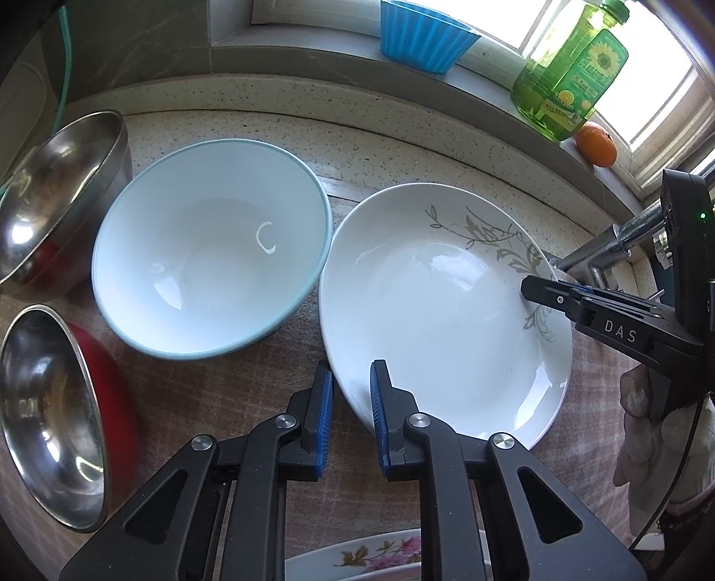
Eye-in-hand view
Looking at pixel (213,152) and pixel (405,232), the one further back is pixel (405,232).
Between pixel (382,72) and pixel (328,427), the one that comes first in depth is pixel (328,427).
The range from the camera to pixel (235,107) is 24.4 centimetres.
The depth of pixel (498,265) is 18.8 centimetres.
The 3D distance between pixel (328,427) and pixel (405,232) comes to 13.2 centimetres.
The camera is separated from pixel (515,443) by 6.2 centimetres.
